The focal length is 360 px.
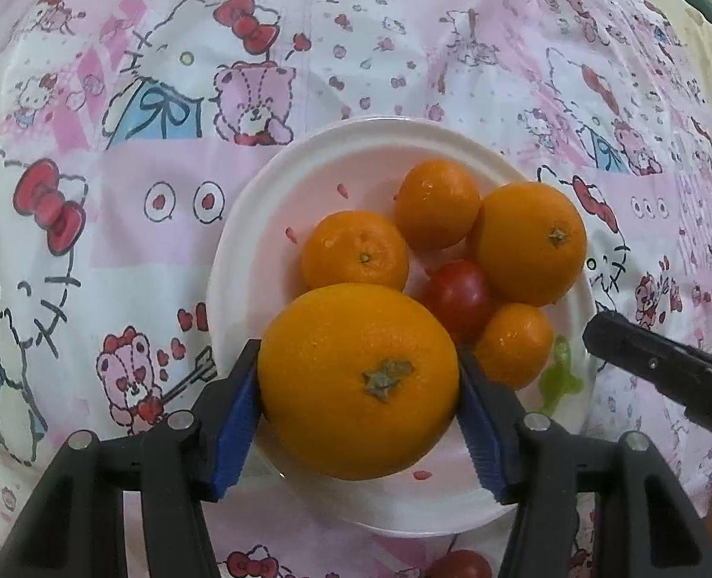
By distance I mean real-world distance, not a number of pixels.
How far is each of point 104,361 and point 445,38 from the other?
0.27 meters

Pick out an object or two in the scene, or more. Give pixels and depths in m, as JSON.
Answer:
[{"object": "pink cartoon-print cloth", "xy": [118, 173], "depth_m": 0.134}, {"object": "white plate", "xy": [261, 208], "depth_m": 0.143}, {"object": "red cherry tomato", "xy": [456, 296], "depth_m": 0.158}]

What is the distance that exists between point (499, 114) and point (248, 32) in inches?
6.79

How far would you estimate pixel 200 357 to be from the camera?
0.13m

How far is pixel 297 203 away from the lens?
157mm

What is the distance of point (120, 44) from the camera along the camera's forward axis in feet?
0.48

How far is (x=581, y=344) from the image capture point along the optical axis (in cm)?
17.7

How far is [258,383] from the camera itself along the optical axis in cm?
10.2

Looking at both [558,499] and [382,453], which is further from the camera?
[382,453]

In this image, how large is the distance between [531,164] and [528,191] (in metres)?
0.07

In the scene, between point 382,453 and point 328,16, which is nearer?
point 382,453

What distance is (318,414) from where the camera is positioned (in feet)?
0.29

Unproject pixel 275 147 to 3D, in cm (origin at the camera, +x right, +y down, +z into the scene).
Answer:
(-3.9, -6.7, 16.2)

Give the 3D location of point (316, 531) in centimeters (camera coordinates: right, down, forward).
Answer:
(-1.7, 10.8, 13.5)

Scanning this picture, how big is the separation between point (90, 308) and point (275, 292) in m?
0.08

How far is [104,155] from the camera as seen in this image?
0.440 feet

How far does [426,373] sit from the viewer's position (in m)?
0.09

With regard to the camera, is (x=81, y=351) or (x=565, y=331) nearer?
(x=81, y=351)
